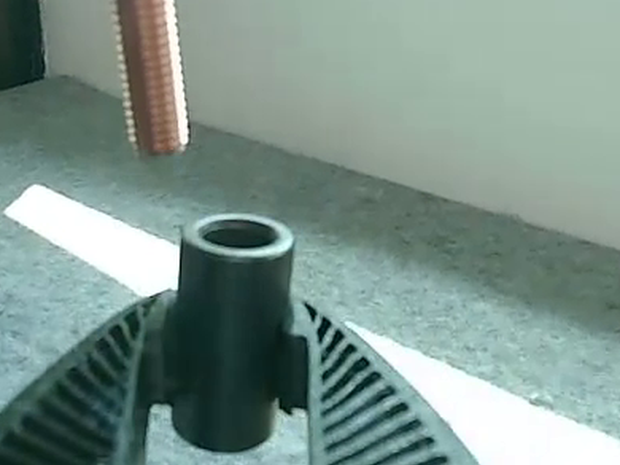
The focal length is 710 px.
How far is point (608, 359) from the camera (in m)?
0.36
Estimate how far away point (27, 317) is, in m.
0.38
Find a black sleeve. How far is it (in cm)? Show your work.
Location: (234, 320)
Edges: (228, 452), (236, 214)
Size in pixels = √((236 − 228)² + (452 − 214)²) = 238 px
Physical size ≈ 3.9 cm
Distance = focal length × physical size / size in pixels = 710 × 3.9 / 238 = 11.6 cm
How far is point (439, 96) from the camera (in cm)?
50.8
